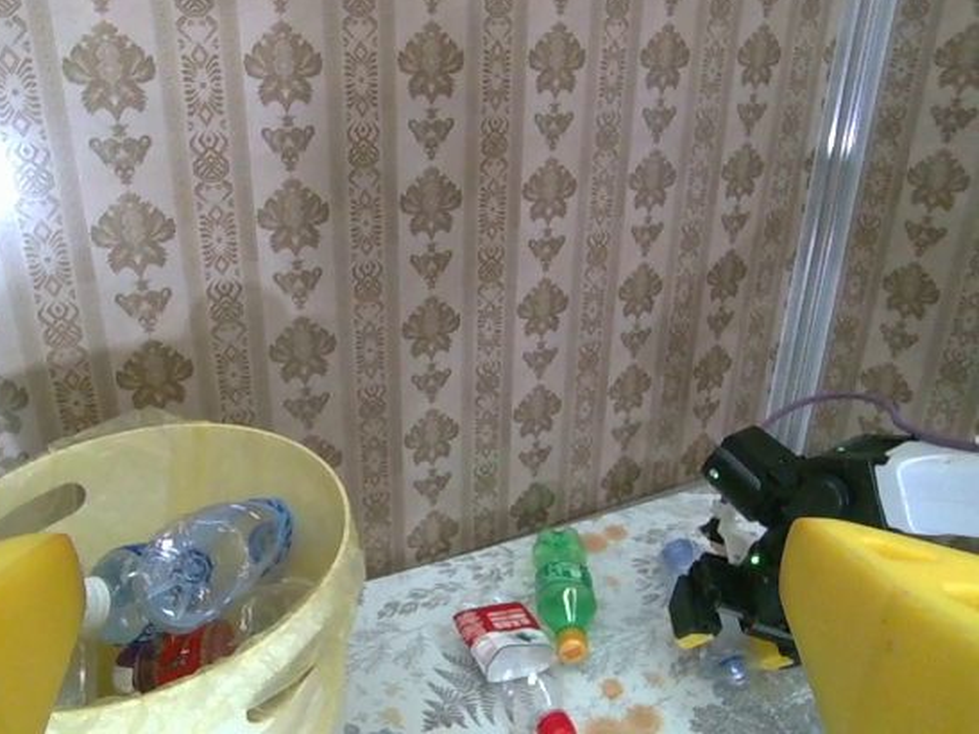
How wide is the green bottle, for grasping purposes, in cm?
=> 5.9 cm.
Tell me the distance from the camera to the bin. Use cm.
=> 54.7 cm.
